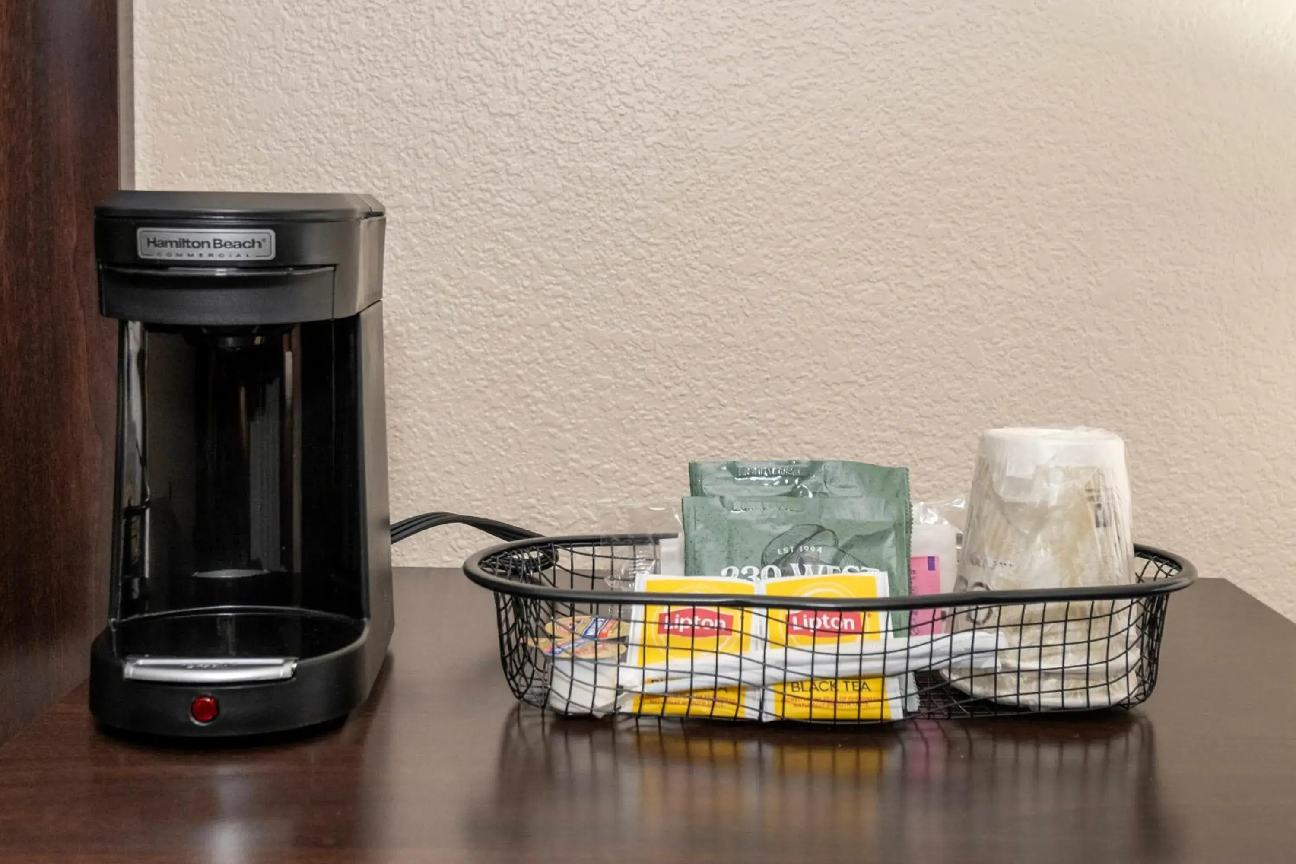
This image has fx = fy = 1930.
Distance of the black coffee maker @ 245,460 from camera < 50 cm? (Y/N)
N
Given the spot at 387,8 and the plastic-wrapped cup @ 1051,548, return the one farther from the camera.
Given the spot at 387,8 and the plastic-wrapped cup @ 1051,548, the farther one from the lens is the spot at 387,8.
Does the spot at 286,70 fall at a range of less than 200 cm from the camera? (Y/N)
Y
